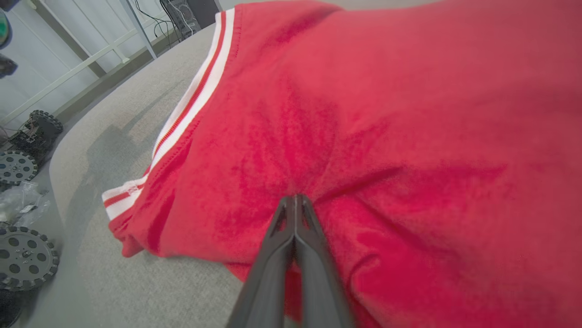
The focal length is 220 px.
> Say the depth of the spot at (89, 44). Give it in meters.
1.5m
> How far is the spot at (105, 16) from me, looking through this camera in meters?
1.5m
> how far away is the spot at (182, 27) from the camera in this shot
Give it in meters.
1.2m
> How far does the camera sit from the spot at (40, 94) in meters?
1.4m
> Q: distance between the spot at (182, 27) and the spot at (135, 272) in meters?
1.5m
